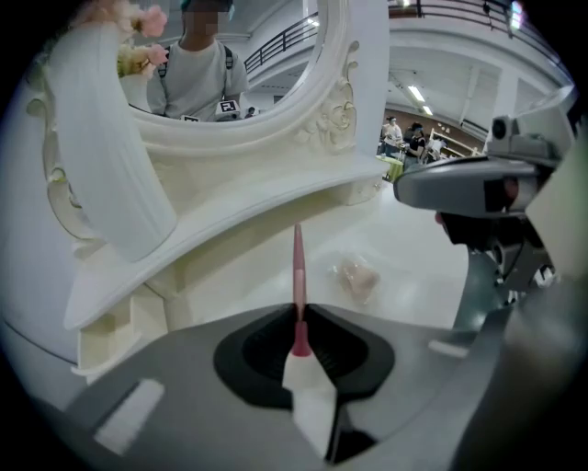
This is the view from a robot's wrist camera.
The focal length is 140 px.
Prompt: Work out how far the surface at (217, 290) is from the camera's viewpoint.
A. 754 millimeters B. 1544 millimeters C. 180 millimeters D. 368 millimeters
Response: C

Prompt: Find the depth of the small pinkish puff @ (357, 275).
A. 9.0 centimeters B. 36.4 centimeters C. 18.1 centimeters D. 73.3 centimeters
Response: C

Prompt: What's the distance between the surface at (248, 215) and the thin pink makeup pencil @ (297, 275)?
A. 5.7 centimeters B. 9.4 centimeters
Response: B

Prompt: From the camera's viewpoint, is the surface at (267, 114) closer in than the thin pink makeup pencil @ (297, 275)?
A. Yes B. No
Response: B

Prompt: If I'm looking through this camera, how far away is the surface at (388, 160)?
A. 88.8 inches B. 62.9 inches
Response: A

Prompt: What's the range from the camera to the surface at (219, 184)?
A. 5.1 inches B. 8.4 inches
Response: B

